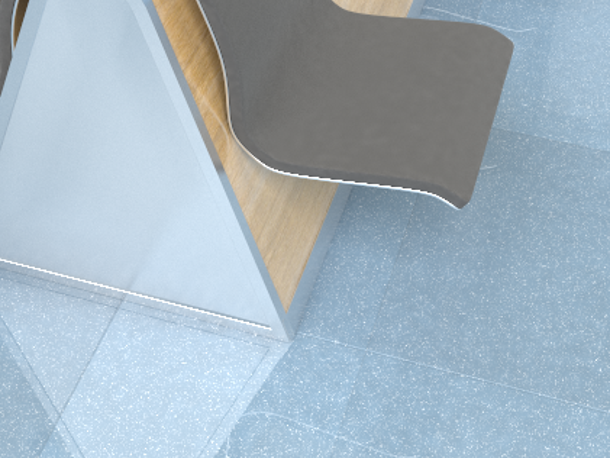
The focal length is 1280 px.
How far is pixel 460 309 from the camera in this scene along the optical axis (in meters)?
2.59

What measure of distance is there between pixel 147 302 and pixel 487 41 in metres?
0.85

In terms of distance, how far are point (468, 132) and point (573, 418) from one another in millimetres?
556

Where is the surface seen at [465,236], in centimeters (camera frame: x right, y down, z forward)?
(34, 2, 273)

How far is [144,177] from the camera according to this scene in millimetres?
2320

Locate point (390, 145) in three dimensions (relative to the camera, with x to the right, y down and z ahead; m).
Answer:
(0.15, -0.15, 2.32)

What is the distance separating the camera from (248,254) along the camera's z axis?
237 cm

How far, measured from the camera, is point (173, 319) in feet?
8.32

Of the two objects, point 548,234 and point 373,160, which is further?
point 548,234

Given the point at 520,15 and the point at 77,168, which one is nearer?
the point at 77,168

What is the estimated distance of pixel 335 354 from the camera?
98.1 inches

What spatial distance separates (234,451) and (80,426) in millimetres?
284

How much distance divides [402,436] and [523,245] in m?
0.57

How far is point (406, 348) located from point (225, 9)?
2.54 ft

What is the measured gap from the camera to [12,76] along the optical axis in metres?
2.23

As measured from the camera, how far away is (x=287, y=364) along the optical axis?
8.10 feet

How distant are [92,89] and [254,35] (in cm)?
30

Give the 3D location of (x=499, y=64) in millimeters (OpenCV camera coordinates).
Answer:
(378, -321, 2518)

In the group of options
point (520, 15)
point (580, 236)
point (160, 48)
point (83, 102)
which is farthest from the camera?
point (520, 15)

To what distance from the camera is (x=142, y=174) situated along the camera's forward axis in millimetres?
2315

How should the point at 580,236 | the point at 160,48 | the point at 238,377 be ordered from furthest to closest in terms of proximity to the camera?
the point at 580,236
the point at 238,377
the point at 160,48

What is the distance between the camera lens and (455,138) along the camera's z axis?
2.33 meters
